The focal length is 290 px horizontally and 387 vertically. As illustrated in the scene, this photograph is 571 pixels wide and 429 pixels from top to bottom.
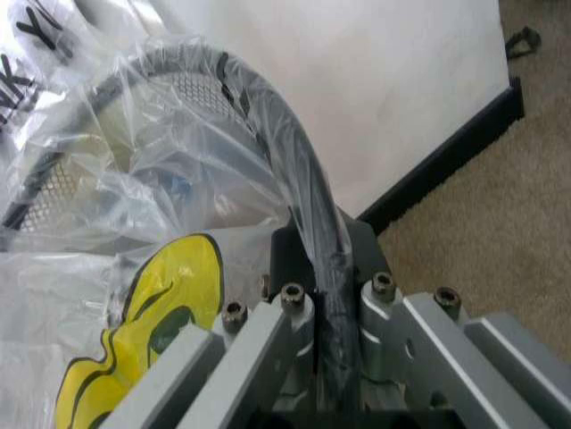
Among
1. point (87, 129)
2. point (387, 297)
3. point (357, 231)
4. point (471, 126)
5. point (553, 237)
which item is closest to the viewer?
point (387, 297)

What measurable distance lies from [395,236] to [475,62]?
0.737 ft

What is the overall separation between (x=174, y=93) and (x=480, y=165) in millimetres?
492

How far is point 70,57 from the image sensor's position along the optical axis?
0.30 m

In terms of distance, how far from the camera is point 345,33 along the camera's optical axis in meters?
0.37

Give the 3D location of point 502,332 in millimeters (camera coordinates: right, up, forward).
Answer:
(53, -21, 70)

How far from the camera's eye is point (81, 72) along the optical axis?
0.30 m

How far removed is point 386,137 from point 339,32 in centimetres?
14.1

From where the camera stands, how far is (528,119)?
0.45 meters

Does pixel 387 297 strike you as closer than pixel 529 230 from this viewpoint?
Yes

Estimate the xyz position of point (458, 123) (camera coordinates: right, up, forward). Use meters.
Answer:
(0.275, 0.109, 0.453)

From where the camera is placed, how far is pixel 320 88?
0.39m

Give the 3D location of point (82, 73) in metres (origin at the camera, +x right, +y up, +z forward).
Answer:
(-0.213, 0.114, 0.305)

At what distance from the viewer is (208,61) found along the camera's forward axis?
0.12m

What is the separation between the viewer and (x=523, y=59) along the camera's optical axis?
50.8 cm

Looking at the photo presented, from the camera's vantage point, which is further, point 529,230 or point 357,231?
point 529,230

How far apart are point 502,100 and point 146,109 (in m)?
0.52

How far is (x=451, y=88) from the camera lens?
1.394ft

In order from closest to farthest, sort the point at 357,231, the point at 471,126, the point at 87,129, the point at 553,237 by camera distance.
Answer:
the point at 357,231
the point at 87,129
the point at 553,237
the point at 471,126

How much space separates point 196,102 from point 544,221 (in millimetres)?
448

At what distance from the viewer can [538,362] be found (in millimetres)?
62

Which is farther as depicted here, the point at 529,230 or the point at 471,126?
the point at 471,126

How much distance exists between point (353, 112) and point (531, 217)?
25.8 centimetres
